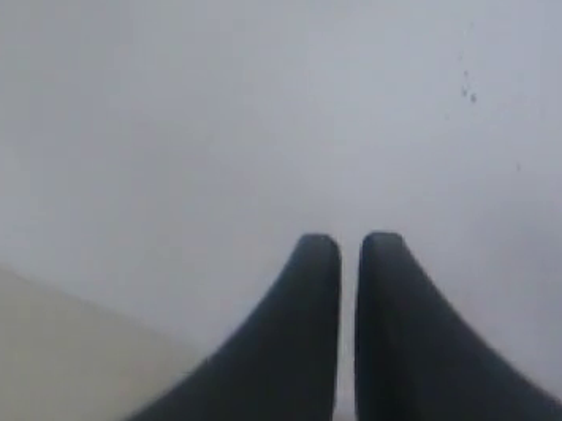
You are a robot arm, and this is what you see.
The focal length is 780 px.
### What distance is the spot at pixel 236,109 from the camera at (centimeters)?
Looks like 67.6 cm.

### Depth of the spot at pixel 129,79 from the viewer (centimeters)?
The depth is 68.0 cm.

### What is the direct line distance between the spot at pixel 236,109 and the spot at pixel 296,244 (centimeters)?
approx 13.0 cm

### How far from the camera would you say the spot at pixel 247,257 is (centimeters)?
About 70.7 cm from the camera.

